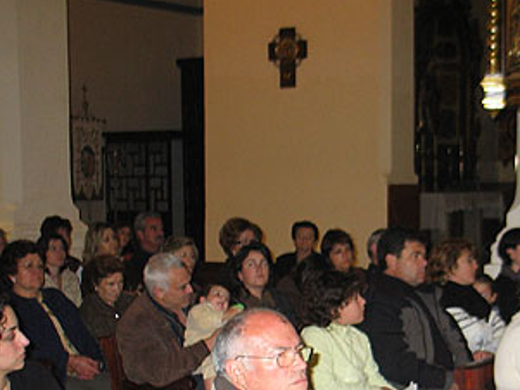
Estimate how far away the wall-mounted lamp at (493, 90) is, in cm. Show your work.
Opposite edges: (492, 72), (494, 114)
Physical size ≈ 23.9 cm
Size in the image = √((494 - 492)² + (114 - 72)²) = 42 px
Focal length ≈ 1050 px
Distance = focal length · physical size / size in the image = 1050 · 23.9 / 42 = 597.5 cm
